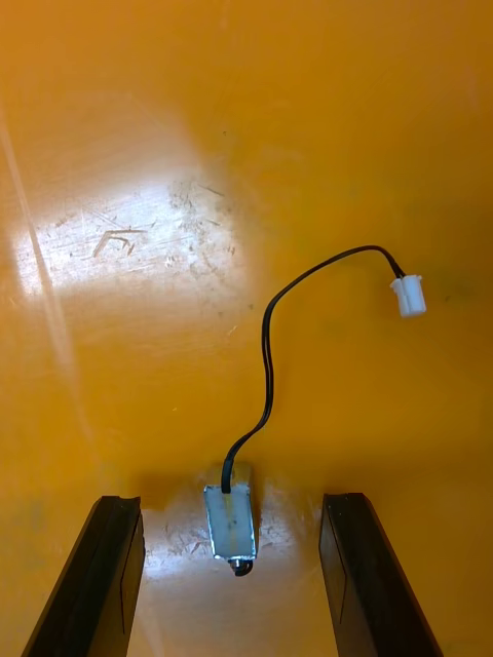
distance from the spot at (108, 551) to the white plug at (408, 296)? No need to be exact.
Answer:
Roughly 8 centimetres.
How far does the white plug at (408, 296) lie from the point of view of this shot? No need to be exact.
Answer:
Roughly 9 centimetres.
Say whether the spot at (108, 195) is located less than 4 centimetres from the camera that shot this.
Answer:
No.
